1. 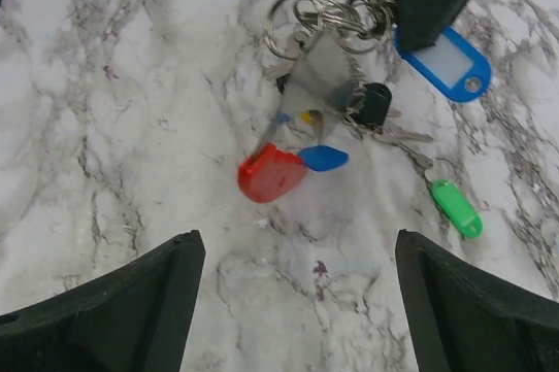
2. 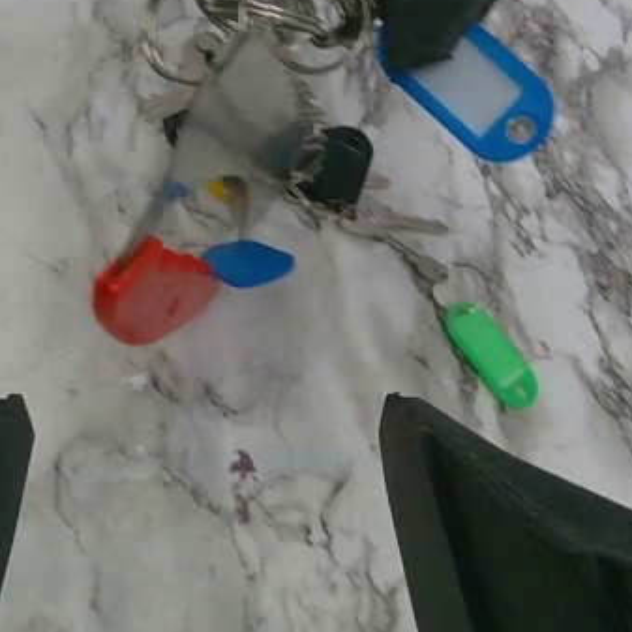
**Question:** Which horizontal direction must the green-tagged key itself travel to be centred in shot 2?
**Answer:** Left.

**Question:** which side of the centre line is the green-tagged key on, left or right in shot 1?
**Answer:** Right.

